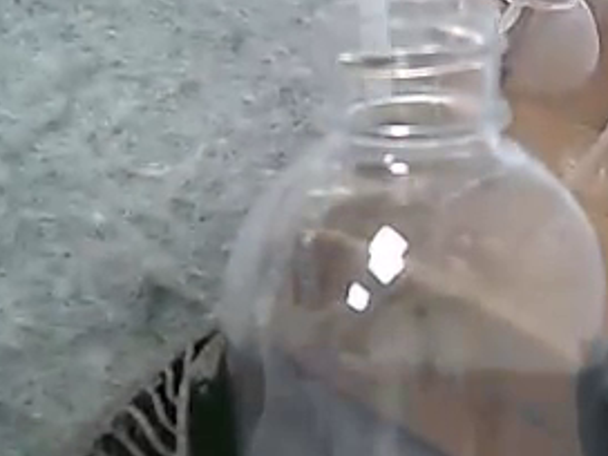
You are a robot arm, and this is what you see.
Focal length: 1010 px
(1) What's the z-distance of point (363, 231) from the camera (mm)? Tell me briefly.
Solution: The range from the camera to point (363, 231) is 114 millimeters.
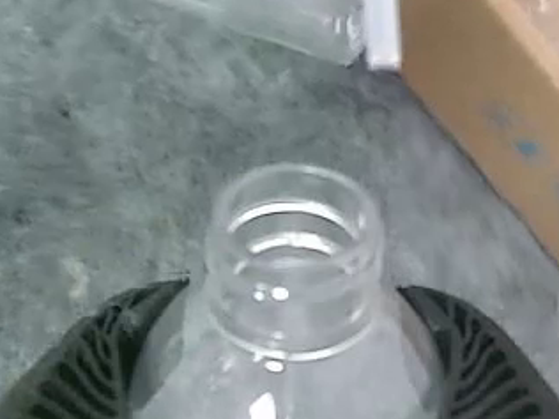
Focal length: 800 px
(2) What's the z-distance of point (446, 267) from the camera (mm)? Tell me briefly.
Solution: The range from the camera to point (446, 267) is 204 millimeters.
